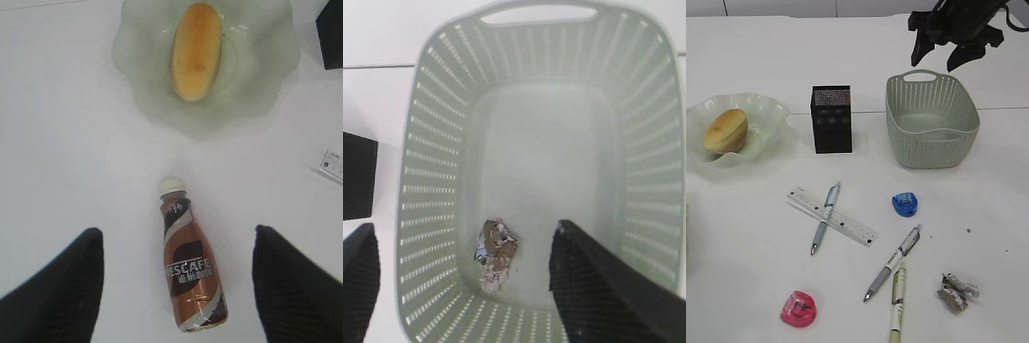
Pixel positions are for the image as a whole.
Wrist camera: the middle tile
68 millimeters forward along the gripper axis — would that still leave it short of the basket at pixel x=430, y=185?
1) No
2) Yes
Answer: 2)
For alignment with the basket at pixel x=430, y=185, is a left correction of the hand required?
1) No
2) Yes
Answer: 2)
